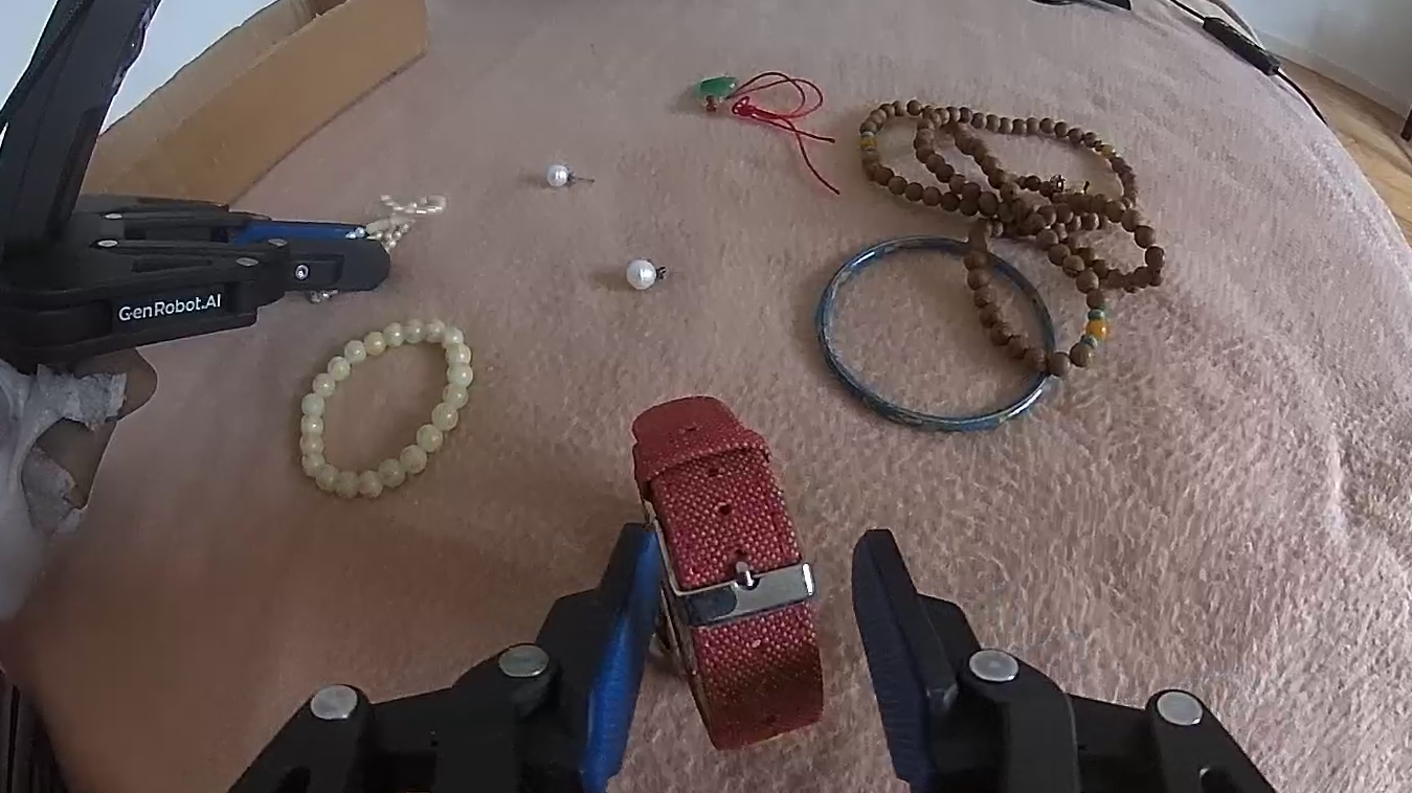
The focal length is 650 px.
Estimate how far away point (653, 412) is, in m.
0.12
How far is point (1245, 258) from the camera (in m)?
0.19
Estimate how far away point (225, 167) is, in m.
0.25
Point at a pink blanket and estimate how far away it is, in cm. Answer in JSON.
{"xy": [1263, 512], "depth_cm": 13.1}
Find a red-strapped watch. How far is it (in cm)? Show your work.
Location: (734, 572)
Endpoints: (664, 588), (795, 544)
Size in pixels = √((795 - 664)² + (588 - 544)²) = 138 px
Physical size ≈ 2.0 cm
Depth = focal length · physical size / size in pixels = 650 · 2.0 / 138 = 9.4 cm
